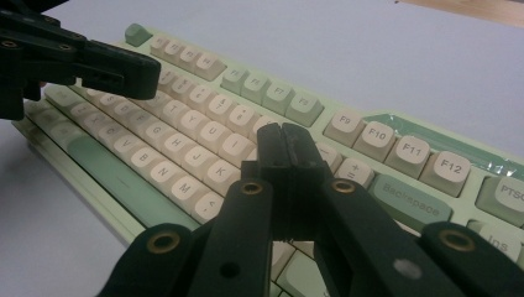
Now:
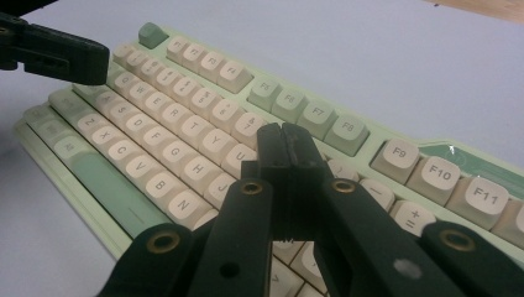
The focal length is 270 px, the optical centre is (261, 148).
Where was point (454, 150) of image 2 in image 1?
[393, 117]
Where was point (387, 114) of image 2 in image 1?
[348, 96]
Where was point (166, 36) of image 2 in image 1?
[150, 35]
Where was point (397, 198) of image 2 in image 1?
[344, 158]
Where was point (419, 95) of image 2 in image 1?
[377, 79]
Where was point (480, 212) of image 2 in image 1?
[407, 162]
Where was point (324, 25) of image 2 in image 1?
[295, 21]
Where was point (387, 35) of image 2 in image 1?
[351, 28]
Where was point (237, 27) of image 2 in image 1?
[217, 26]
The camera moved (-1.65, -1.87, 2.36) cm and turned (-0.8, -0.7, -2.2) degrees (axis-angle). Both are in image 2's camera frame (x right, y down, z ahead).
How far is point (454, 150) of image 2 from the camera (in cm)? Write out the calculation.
Match in image 1: (393, 117)
Lens distortion: small
Without the rotation = (393, 117) rotated by (0.8, 0.7, 2.2) degrees = (399, 118)
Shift in x = 399 - 454 = -55 px
Pixels from centre = 399 - 261 = 138 px
Depth = (focal length * move right - pixels from centre * move ahead) / shift = (270 * (-1.65) - 138 * 2.36) / (-55) = (-445.5 - 325.68) / (-55) = -771.18 / (-55) = 14.0 cm
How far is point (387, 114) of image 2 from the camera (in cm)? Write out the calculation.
Match in image 1: (348, 96)
Lens distortion: small
Without the rotation = (348, 96) rotated by (0.8, 0.7, 2.2) degrees = (354, 95)
Shift in x = 354 - 387 = -33 px
Pixels from centre = 354 - 261 = 93 px
Depth = (focal length * move right - pixels from centre * move ahead) / shift = (270 * (-1.65) - 93 * 2.36) / (-33) = (-445.5 - 219.48) / (-33) = -664.98 / (-33) = 20.2 cm
